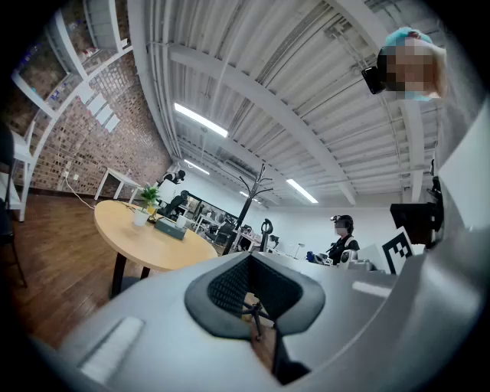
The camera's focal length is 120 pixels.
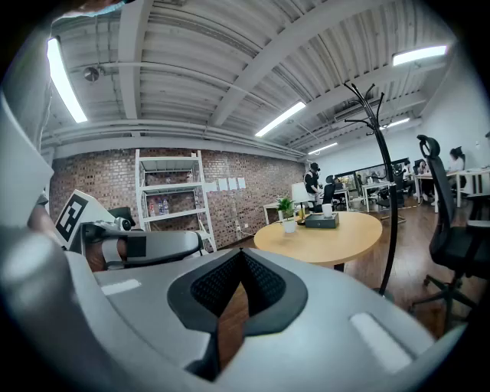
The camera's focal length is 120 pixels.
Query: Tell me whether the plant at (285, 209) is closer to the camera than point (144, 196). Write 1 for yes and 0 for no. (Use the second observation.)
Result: 1
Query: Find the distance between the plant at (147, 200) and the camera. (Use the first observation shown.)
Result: about 0.63 m
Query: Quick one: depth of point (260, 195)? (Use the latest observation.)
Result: about 3.51 m
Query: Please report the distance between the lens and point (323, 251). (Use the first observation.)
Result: about 2.91 m
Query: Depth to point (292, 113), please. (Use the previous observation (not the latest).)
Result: about 1.61 m
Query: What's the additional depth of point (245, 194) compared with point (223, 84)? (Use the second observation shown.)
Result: about 1.64 m
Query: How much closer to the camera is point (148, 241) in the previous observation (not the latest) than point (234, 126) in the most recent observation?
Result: 2.34 m
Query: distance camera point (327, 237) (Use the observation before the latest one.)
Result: about 3.01 m
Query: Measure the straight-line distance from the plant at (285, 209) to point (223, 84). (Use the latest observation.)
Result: about 2.19 m
